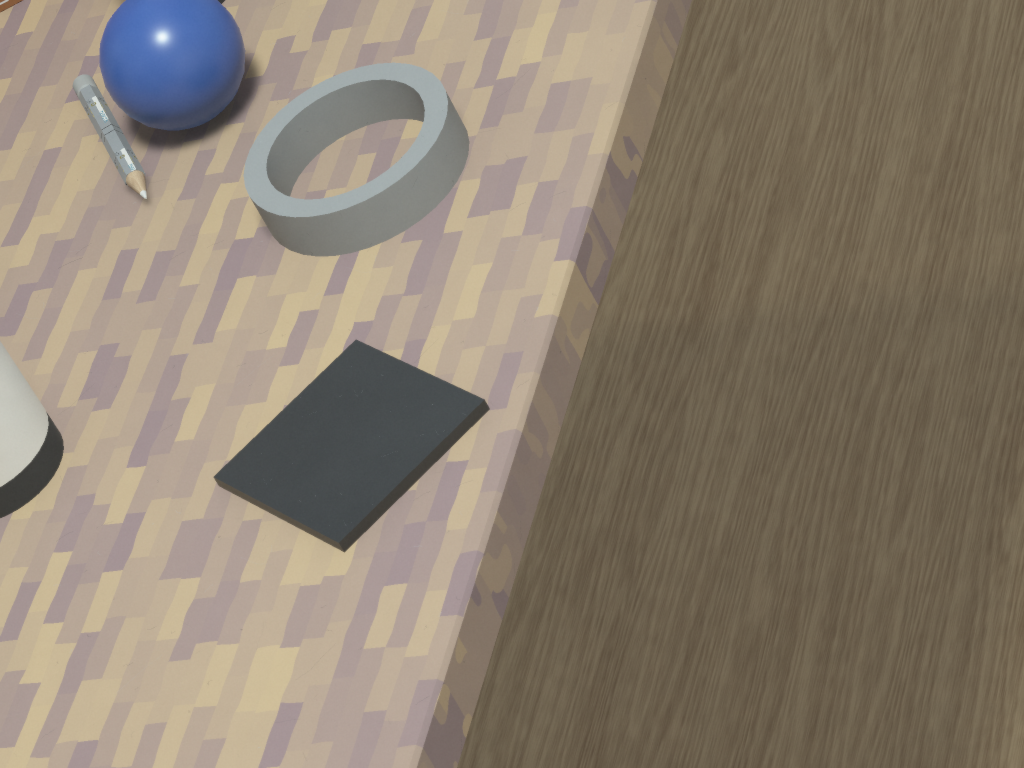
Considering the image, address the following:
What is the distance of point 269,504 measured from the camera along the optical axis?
1.751 m

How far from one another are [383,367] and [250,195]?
13.4cm

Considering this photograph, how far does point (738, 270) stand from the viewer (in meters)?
3.193

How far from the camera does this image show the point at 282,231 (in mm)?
1870

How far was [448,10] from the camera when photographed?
196.3cm

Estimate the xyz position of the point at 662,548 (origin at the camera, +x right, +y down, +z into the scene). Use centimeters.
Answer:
(10.5, 11.5, 300.9)

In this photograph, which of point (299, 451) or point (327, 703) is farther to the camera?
point (299, 451)

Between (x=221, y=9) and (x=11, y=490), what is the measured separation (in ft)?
0.872

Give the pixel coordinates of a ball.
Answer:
(172, 61)

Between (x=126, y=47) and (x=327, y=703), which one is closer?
(x=327, y=703)

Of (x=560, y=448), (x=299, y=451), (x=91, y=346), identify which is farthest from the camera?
(x=560, y=448)

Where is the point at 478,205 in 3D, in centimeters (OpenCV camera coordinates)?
(-1.4, -7.7, 184.9)

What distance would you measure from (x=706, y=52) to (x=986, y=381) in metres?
0.511

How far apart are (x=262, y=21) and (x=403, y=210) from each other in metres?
0.204

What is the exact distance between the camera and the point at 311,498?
174.3 centimetres

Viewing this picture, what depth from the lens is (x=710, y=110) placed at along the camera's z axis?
334.6cm

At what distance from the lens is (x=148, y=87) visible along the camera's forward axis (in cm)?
193.6

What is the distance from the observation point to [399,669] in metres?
1.658
